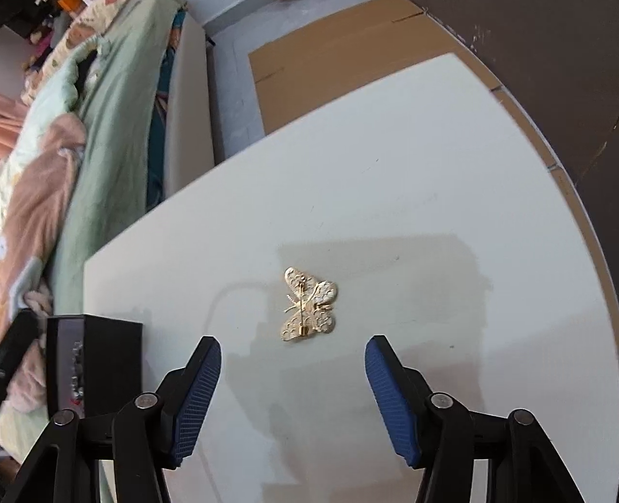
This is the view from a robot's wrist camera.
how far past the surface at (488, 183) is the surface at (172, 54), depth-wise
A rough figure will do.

~62 centimeters

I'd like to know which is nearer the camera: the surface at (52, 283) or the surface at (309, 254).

The surface at (309, 254)

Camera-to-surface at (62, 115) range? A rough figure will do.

~43 centimeters

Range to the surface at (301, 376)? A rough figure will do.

~16 centimeters

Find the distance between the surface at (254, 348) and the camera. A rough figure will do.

~18 centimeters

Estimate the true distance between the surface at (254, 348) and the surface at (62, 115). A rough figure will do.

~67 centimeters

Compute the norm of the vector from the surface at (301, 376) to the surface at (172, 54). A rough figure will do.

~104 centimeters

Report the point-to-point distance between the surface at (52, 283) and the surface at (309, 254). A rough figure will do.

~45 centimeters

